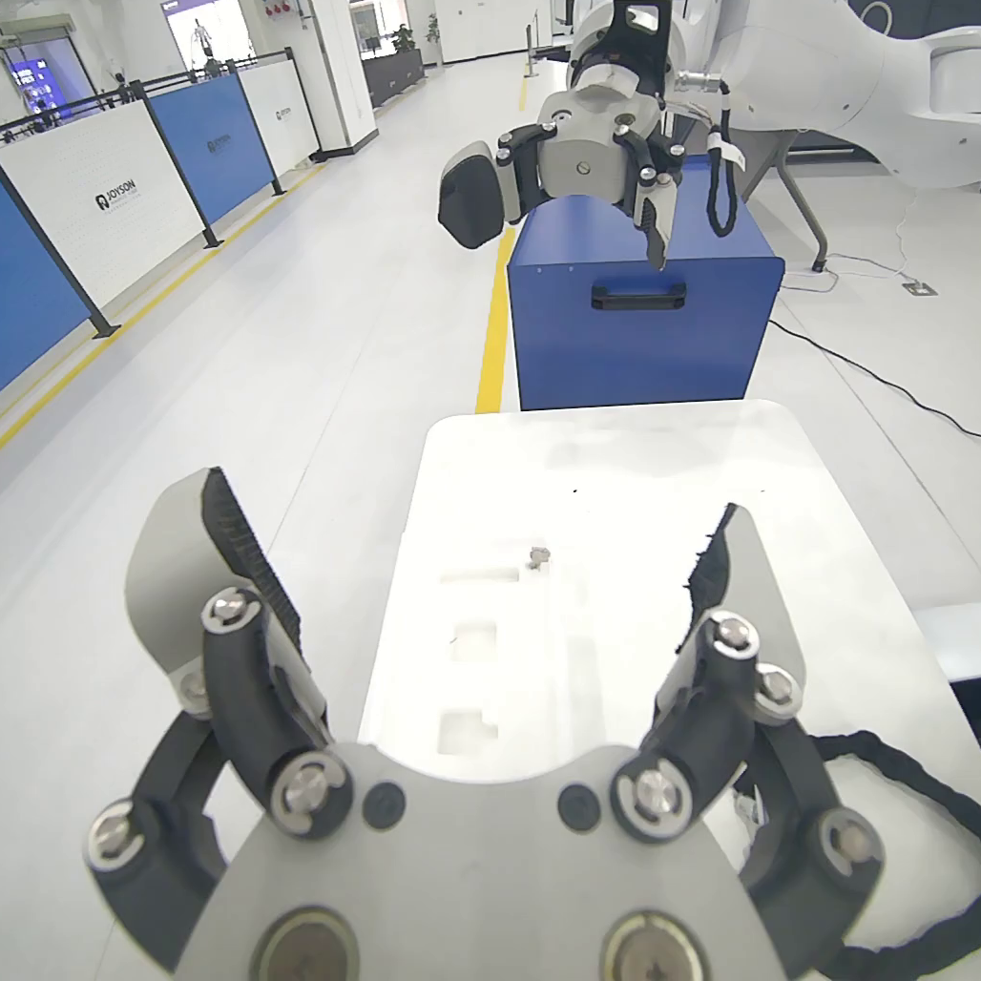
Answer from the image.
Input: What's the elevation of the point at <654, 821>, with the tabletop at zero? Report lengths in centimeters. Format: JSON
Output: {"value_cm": 41.6}
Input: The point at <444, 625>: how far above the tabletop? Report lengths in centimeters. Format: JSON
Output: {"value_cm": 2.8}
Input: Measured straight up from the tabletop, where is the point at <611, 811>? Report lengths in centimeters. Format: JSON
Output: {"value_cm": 41.6}
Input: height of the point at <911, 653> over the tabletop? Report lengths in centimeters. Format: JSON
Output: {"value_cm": 0.0}
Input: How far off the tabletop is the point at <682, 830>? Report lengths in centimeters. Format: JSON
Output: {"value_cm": 41.7}
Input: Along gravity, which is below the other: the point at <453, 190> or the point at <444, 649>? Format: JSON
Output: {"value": "point at <444, 649>"}
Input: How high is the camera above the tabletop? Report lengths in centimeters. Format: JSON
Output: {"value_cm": 48.9}
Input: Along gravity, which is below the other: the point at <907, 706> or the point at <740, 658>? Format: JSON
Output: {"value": "point at <907, 706>"}
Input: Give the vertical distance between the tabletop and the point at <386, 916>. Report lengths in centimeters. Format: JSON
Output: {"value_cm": 42.2}
